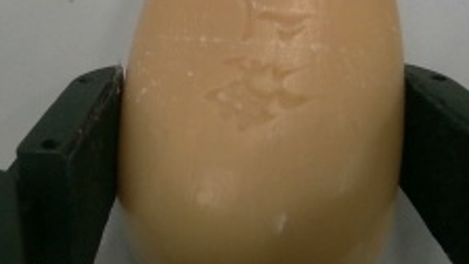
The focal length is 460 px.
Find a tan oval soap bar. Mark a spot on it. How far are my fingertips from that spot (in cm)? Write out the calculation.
Where the fingertips would meet: at (246, 101), depth ≈ 11.4 cm
Tan oval soap bar: at (264, 110), depth ≈ 7.4 cm
Ahead = object depth - fingertip depth = 7.4 - 11.4 = -4.0 cm
Right of the fingertips ≈ 0.0 cm
Down from the fingertips ≈ -0.1 cm
Total distance = √(ahead² + right² + down²) = √((-4.0)² + 0.0² + (-0.1)²) = 4.0 cm
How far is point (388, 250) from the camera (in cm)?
9.8
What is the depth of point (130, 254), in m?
0.10
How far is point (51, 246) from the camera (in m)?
0.07
